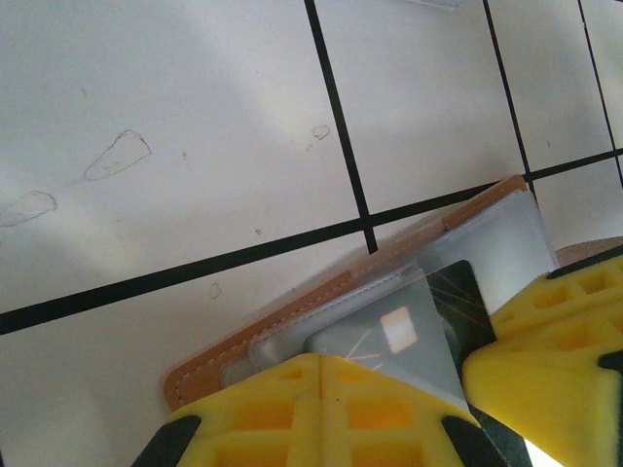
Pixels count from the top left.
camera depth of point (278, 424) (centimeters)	7.4
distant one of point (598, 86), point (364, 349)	point (598, 86)
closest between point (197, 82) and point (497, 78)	point (197, 82)
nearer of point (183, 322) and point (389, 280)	point (183, 322)
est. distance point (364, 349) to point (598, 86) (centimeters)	23.0
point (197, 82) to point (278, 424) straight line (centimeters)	8.2
